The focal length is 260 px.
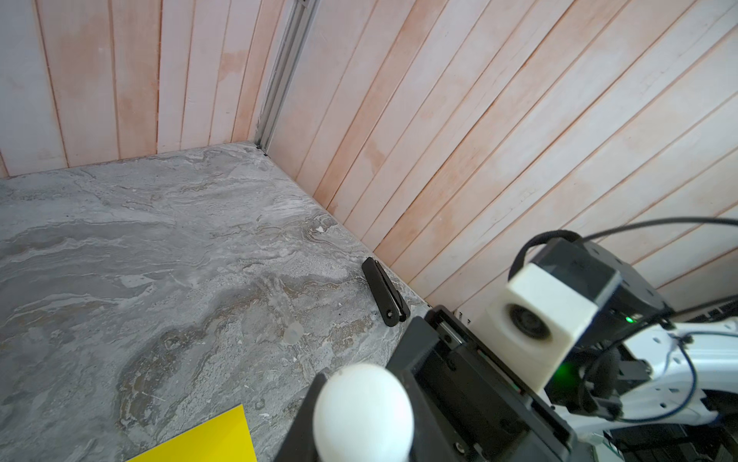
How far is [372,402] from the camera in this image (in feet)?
0.19

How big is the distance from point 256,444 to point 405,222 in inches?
21.23

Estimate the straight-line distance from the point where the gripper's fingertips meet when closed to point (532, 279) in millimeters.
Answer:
91

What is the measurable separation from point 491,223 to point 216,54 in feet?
2.25

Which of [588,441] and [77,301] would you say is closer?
[77,301]

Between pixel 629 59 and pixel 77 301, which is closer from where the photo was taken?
pixel 77 301

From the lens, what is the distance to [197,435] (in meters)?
0.29

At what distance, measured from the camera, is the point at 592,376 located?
0.22m

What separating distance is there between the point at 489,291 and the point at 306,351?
509 mm

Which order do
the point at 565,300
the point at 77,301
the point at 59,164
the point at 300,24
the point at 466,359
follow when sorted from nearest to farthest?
the point at 565,300, the point at 466,359, the point at 77,301, the point at 59,164, the point at 300,24

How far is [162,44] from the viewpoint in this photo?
429mm

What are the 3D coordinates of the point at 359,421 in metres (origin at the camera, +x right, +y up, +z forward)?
(0.000, -0.037, 0.056)

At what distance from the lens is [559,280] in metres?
0.12

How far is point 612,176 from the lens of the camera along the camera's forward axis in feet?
1.65

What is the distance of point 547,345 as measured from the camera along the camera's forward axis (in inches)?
4.86

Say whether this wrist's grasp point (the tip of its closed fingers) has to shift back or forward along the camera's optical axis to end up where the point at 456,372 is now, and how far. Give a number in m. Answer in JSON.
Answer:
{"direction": "forward", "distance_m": 0.071}

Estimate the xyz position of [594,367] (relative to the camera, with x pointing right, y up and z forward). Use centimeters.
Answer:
(19.5, -10.0, 21.5)

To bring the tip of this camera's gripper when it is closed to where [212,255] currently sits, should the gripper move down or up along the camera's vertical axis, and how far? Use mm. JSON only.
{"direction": "up", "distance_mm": 24}

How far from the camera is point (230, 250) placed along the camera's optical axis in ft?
1.54

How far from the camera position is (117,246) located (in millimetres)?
375

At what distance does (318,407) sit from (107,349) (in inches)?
15.10

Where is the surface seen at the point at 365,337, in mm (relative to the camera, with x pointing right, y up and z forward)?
(8, -181, 507)

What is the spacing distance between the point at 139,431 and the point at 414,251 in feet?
2.02

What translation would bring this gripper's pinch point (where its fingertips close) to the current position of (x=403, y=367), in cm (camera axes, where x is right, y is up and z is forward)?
(2.6, -2.3, 6.4)

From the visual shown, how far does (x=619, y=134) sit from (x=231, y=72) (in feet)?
2.57

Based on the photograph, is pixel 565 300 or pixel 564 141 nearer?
pixel 565 300

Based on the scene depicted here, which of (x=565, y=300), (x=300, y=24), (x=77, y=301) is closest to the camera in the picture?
(x=565, y=300)
